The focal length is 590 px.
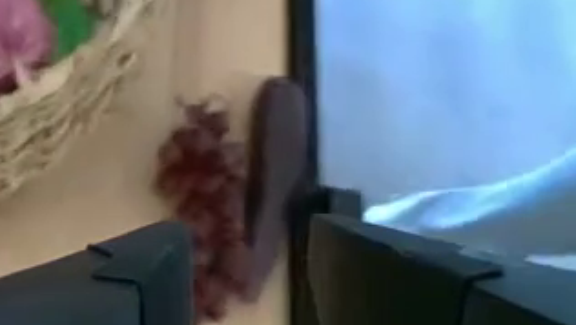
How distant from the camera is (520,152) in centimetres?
176.5

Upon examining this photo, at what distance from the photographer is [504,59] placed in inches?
72.54

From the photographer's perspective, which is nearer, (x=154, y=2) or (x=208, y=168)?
(x=154, y=2)

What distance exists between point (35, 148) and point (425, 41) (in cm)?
158.7

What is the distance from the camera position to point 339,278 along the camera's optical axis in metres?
0.100

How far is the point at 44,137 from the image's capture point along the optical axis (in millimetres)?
258

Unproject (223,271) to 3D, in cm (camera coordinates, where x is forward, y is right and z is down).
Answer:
(38.9, -4.4, 7.1)

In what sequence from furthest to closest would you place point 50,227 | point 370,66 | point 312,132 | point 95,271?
point 370,66, point 312,132, point 50,227, point 95,271

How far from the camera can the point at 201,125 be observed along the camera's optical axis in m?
0.410

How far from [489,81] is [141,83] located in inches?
60.10

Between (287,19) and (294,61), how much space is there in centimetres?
4.1

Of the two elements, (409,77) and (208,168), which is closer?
(208,168)

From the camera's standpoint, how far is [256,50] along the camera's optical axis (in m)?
0.493

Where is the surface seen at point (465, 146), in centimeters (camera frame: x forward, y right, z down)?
(168.5, 46.7, -4.3)

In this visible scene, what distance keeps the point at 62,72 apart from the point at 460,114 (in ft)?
5.212

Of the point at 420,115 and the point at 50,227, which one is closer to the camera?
the point at 50,227

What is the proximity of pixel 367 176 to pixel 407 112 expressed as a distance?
0.233 metres

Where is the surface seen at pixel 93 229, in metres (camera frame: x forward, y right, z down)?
(0.385, -0.131, 0.045)

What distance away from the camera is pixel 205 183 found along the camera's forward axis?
1.301 feet

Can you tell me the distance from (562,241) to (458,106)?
2.514 ft

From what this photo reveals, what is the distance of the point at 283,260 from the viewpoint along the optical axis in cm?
44.0

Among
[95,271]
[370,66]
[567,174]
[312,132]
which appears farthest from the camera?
[370,66]

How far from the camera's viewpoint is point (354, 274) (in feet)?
0.312
